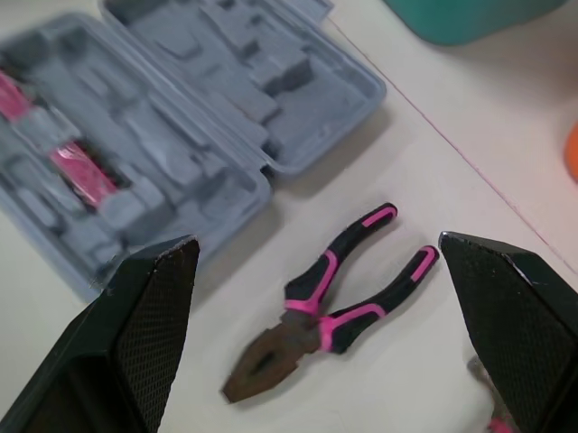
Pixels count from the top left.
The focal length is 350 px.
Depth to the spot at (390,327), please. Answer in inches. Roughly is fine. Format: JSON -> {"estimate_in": 9}
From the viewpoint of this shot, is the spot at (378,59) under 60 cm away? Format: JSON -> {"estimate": true}
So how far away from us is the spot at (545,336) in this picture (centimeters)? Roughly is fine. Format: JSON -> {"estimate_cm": 6}
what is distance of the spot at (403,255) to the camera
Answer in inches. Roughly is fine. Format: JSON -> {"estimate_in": 10}
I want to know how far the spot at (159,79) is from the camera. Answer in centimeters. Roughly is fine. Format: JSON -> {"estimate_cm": 24}
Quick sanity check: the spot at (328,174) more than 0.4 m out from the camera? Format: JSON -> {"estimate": false}
